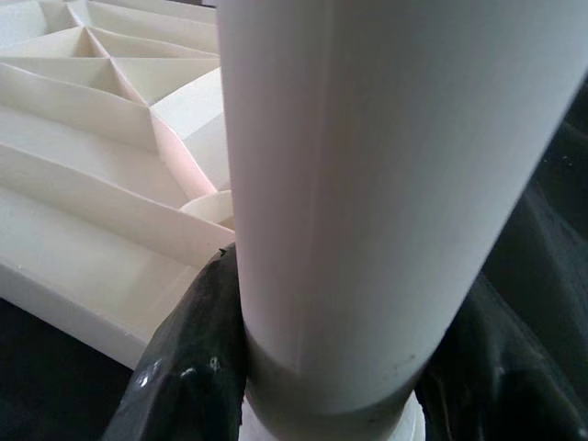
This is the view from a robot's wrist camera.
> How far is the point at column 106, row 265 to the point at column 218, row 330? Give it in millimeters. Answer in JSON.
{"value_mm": 119}
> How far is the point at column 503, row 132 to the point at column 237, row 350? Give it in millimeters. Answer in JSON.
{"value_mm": 51}
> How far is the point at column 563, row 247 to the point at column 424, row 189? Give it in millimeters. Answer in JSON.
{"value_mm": 208}
